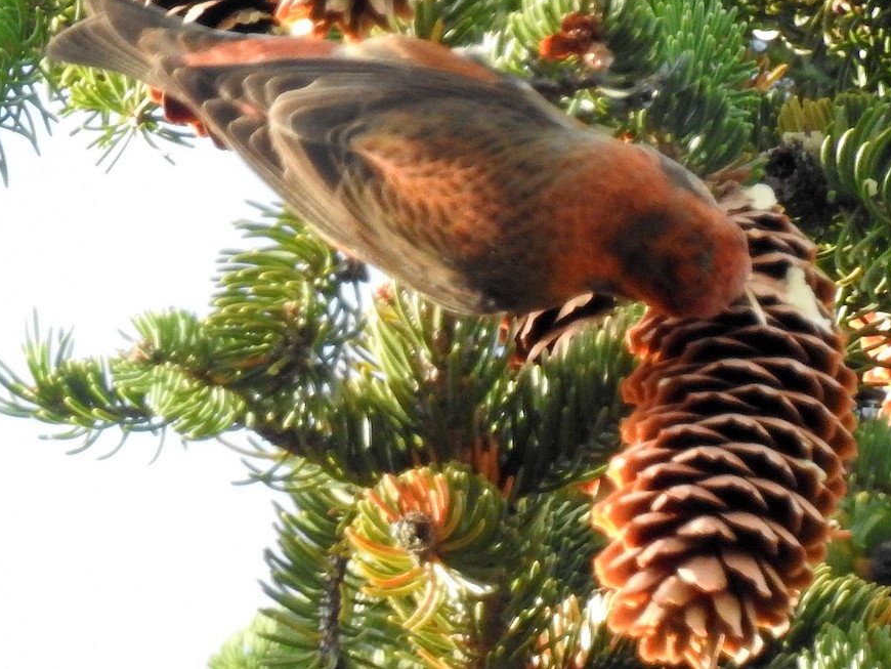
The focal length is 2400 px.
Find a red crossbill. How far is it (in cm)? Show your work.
Location: (435, 166)
Opposite edges: (72, 28), (746, 279)
Apparent size = √((746 - 72)² + (279 - 28)²) = 719 px
Real size ≈ 15.9 cm
Depth = focal length · real size / apparent size = 2400 · 15.9 / 719 = 53.1 cm
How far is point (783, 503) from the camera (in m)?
0.456
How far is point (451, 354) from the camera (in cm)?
48.1
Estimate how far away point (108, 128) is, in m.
0.577
